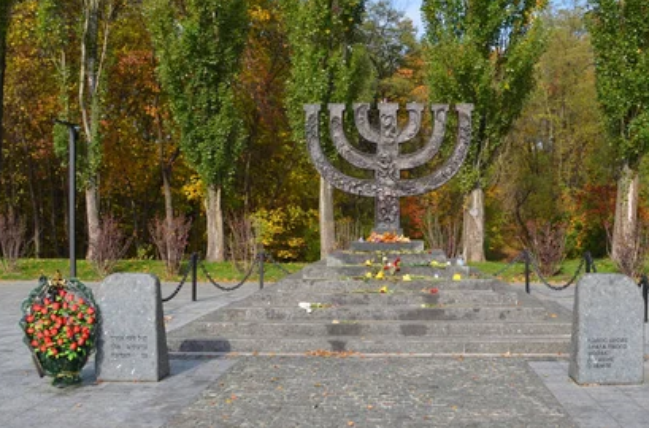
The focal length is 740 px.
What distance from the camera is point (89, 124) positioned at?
70.6 ft

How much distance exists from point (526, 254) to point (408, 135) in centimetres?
339

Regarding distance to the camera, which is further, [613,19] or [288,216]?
[288,216]

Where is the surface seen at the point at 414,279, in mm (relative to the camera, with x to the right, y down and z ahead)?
(1359, 987, 11118)

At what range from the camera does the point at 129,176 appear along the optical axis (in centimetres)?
2863

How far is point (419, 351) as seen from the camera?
9.10 meters

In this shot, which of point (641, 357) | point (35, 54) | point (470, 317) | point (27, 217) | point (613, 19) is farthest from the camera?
point (27, 217)

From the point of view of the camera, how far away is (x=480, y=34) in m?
19.2

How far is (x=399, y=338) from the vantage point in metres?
9.34

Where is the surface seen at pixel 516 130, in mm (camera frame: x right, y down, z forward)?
(7611, -3301, 28982)

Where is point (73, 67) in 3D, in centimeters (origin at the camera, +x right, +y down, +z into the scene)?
(-755, -445, 2299)

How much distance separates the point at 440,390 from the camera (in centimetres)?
716

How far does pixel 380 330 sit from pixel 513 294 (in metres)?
2.28

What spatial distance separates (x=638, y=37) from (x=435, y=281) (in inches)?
447

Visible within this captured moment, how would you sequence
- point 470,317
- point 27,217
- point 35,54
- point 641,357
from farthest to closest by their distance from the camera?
1. point 27,217
2. point 35,54
3. point 470,317
4. point 641,357

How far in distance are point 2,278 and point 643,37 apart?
1726 cm

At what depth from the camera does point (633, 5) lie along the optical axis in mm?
18271

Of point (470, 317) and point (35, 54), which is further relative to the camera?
point (35, 54)

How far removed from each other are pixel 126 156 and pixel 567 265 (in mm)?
16428

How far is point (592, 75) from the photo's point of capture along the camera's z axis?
28.1m

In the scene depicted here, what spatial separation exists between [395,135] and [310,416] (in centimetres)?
759

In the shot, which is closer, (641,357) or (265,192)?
(641,357)

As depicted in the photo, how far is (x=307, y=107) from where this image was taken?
13.2 m
